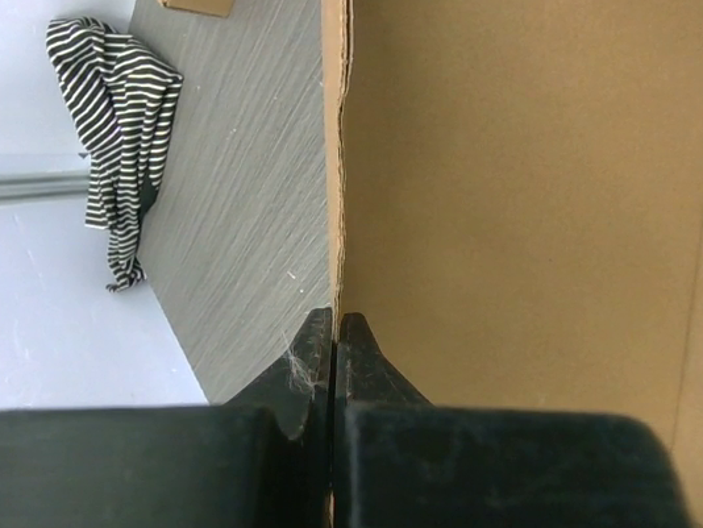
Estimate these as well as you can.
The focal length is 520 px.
Input: From this vantage point, how far off is point (x=528, y=102)? Reply in plain English.
Output: Looks like 19.0 centimeters.
Input: i need the depth for point (x=374, y=55)
Reply in plain English.
Output: About 17.0 centimeters from the camera.
Input: Need depth of point (x=290, y=30) from the camera. Reply in plain English.
Output: 39.7 centimeters.
Input: Compute the depth of point (x=311, y=289) in camera coordinates. Reply in plain English.
Output: About 43.5 centimeters.
Input: Camera distance of point (x=265, y=194)? Reply in plain English.
Output: Roughly 45.5 centimeters.
